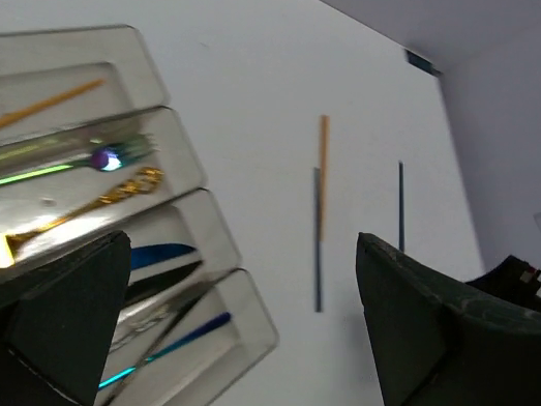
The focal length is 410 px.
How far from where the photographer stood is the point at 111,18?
408 mm

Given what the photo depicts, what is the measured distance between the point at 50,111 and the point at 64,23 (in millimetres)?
95

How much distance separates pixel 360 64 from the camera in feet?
2.29

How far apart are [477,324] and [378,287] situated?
0.178ft

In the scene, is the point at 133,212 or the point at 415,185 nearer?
the point at 133,212

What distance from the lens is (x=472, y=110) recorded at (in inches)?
34.69

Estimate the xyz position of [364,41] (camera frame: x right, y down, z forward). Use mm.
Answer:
(169, -289, 727)

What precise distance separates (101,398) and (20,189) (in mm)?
179

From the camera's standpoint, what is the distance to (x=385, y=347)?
116mm

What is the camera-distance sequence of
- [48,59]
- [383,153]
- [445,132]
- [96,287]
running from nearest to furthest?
[96,287] < [48,59] < [383,153] < [445,132]

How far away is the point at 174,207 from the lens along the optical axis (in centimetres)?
40.3

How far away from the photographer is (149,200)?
38.5 cm

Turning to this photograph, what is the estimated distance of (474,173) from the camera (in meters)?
0.87

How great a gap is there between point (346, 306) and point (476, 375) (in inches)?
18.69

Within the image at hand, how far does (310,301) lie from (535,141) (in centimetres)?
59.4

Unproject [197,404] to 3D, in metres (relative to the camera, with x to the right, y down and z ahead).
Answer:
(-0.067, 0.184, 0.370)

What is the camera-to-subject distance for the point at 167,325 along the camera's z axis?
1.205ft

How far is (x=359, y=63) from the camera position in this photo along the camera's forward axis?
69.5 cm

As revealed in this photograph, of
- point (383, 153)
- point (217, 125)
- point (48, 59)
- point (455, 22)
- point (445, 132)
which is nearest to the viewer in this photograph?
point (48, 59)

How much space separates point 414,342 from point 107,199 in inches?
12.66

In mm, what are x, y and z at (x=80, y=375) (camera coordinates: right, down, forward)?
(-51, 46, 108)

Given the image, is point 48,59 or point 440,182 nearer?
point 48,59

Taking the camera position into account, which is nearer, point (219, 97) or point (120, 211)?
point (120, 211)
